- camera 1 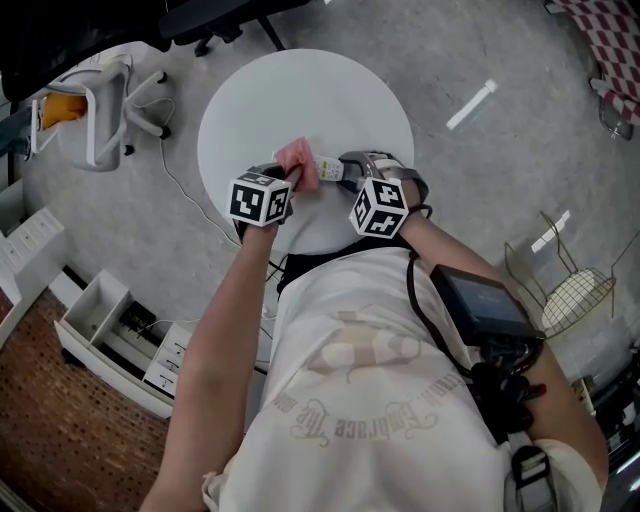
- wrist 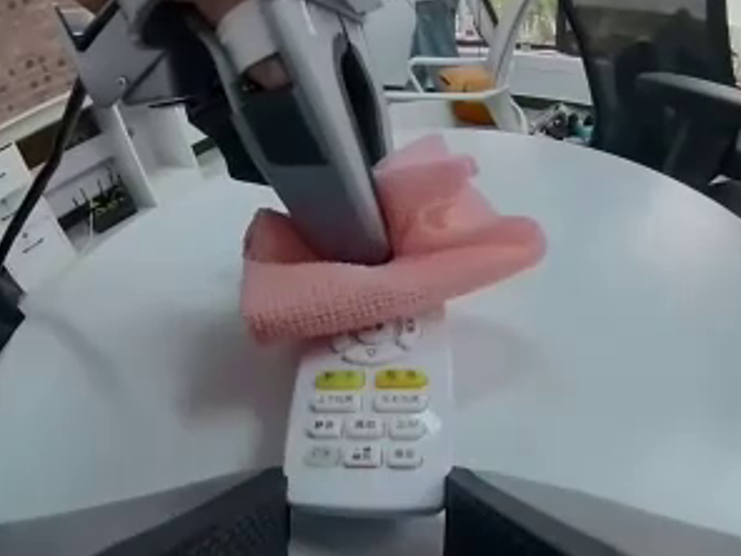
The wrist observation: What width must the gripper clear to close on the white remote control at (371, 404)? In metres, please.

0.051

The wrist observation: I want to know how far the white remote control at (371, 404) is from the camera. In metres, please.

0.116

